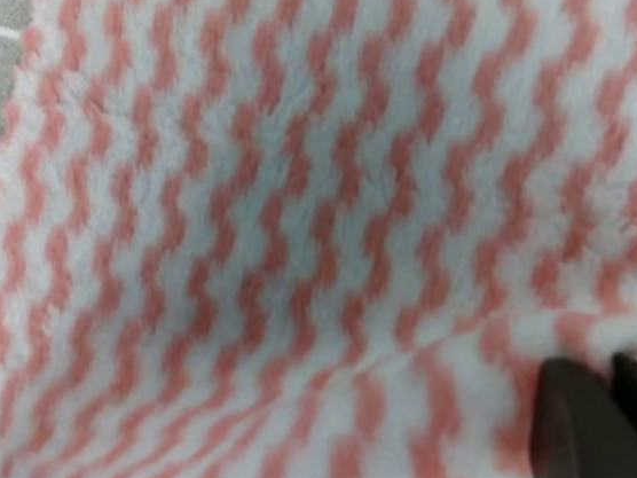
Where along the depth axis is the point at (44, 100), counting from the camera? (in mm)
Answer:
Maybe 186mm.
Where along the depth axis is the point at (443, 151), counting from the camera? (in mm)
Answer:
Maybe 164mm.
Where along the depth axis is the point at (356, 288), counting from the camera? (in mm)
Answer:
Maybe 166mm.
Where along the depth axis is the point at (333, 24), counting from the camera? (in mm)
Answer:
Maybe 168mm.
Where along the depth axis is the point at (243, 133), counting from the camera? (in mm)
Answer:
Maybe 173mm.
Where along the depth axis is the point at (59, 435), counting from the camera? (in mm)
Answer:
Maybe 182mm.
